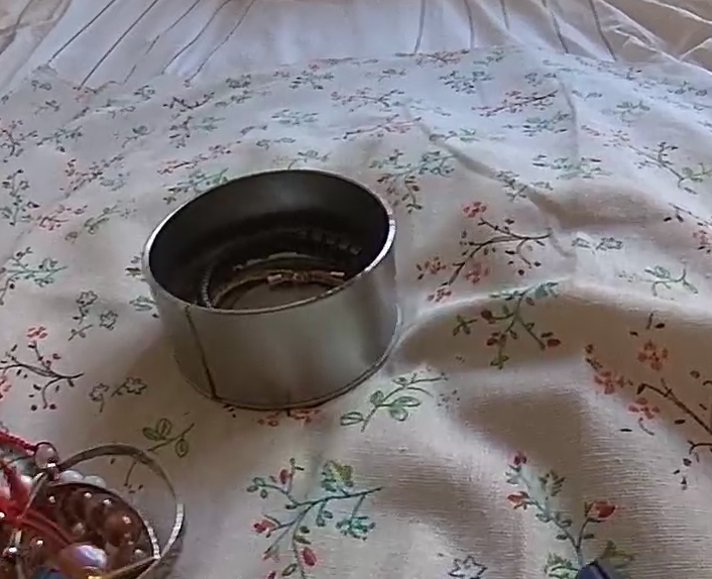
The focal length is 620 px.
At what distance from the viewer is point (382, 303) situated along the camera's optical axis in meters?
0.233

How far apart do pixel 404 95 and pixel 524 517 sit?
0.366 metres

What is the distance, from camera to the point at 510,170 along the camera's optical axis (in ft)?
0.970

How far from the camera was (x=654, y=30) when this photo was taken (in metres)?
0.555

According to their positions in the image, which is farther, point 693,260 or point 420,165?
point 420,165

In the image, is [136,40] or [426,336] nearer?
[426,336]

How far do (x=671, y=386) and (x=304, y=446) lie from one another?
0.129m

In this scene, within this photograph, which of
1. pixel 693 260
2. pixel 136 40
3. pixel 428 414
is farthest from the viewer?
pixel 136 40

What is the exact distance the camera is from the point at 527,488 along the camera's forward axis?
0.174 meters

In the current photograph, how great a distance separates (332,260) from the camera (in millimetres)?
278

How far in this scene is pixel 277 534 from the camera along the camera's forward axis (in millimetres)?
181

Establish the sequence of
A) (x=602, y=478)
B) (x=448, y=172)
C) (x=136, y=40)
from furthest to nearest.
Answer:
(x=136, y=40) > (x=448, y=172) > (x=602, y=478)

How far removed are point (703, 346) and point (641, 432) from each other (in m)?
0.037

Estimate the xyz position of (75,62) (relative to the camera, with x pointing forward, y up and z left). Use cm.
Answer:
(65.5, 28.5, 32.5)

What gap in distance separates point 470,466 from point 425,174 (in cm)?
17.2

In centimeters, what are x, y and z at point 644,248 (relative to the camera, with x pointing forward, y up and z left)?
(24.3, 2.1, -12.1)

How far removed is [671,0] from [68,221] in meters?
0.661

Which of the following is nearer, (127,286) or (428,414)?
(428,414)

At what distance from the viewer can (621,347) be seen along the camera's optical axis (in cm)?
19.5

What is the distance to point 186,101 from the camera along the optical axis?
0.529 m

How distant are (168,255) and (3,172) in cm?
26.4

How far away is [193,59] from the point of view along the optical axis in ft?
2.182

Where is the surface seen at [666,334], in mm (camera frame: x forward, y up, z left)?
(186, -11, -102)
